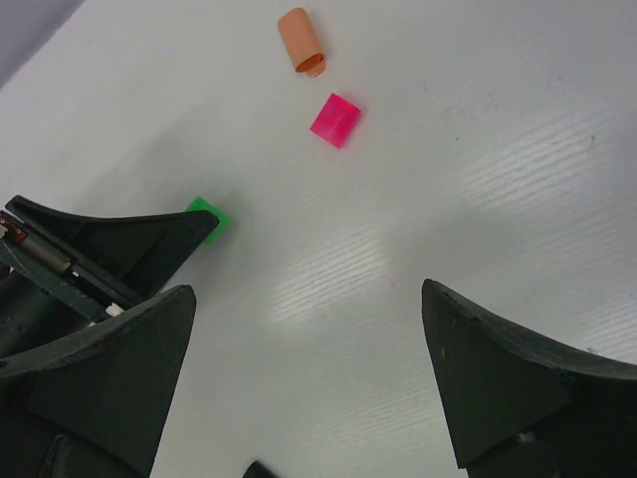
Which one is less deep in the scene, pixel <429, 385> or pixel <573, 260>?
pixel <573, 260>
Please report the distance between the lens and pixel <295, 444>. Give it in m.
approx. 0.311 m
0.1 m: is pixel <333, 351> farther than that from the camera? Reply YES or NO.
YES
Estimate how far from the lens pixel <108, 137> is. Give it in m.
approx. 0.371 m
